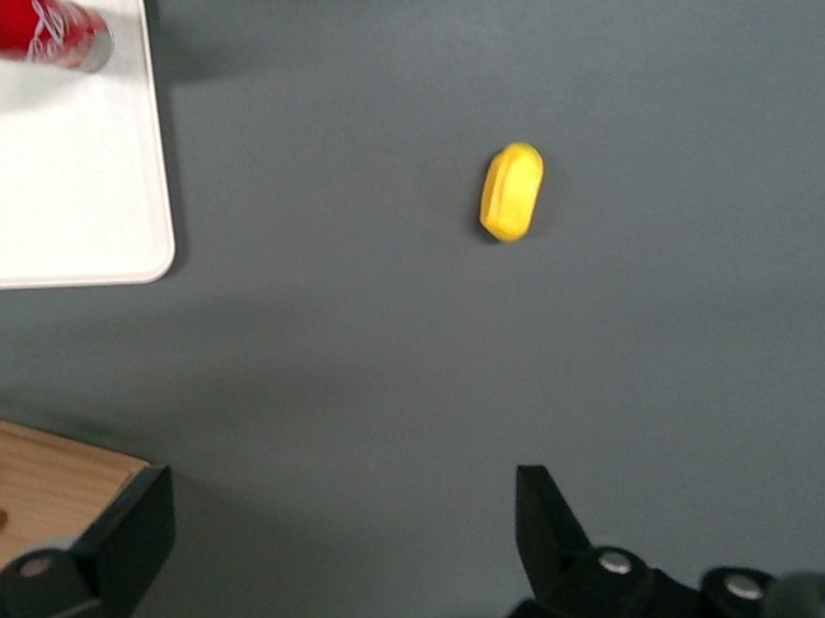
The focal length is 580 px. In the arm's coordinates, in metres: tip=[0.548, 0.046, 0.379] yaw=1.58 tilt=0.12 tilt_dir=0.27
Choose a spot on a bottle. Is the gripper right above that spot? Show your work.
Bottle: at (6, 18)
Spot straight below the gripper: (351, 233)
Offset right in the image ≈ -0.205 m
Offset up in the image ≈ 0.163 m
Image right, in the arm's axes = (cos(yaw), sin(yaw)) = (cos(1.58), sin(1.58)) = (-0.009, 1.000)
Image up, in the arm's axes = (-sin(yaw), cos(yaw)) = (-1.000, -0.009)
Move = offset right * image right + offset up * image up = -0.205 * (-0.009, 1.000) + 0.163 * (-1.000, -0.009) = (-0.161, -0.206) m
Goal = tip + move = (0.548, 0.046) + (-0.161, -0.206) = (0.387, -0.160) m
Length of the move = sqrt((-0.161)^2 + (-0.206)^2) = 0.261 m
Lined up (within 0.02 m)? 0.261 >= 0.02, so no
